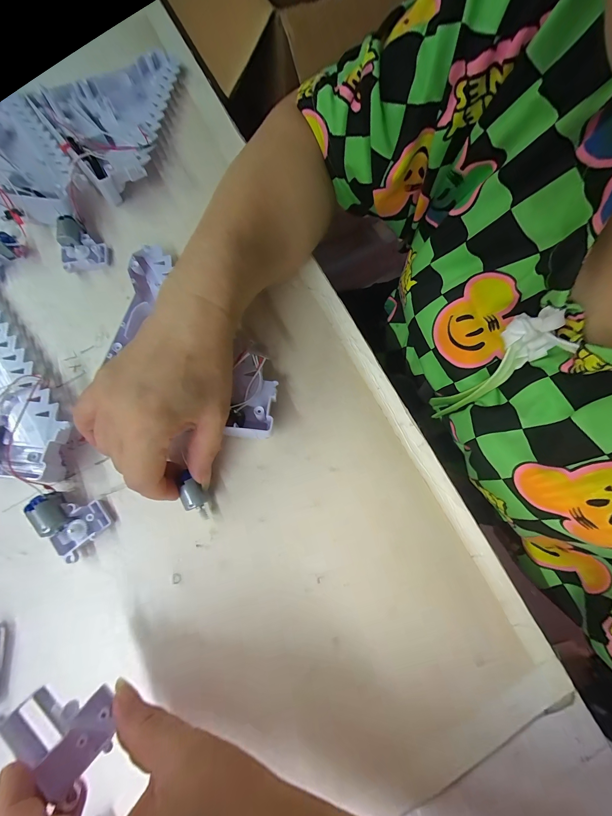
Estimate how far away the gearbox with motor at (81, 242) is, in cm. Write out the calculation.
Opposite edges: (70, 215), (70, 271)
Actual size ≈ 5.0 cm
Apparent size = 271 - 215 = 56 px
Focal length ≈ 300 px
Distance = focal length × actual size / apparent size = 300 × 5.0 / 56 = 26.8 cm
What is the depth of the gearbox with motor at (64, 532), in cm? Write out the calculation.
Opposite edges: (38, 494), (88, 545)
Actual size ≈ 5.0 cm
Apparent size = √((88 - 38)² + (545 - 494)²) = 71 px
Distance = focal length × actual size / apparent size = 300 × 5.0 / 71 = 21.1 cm
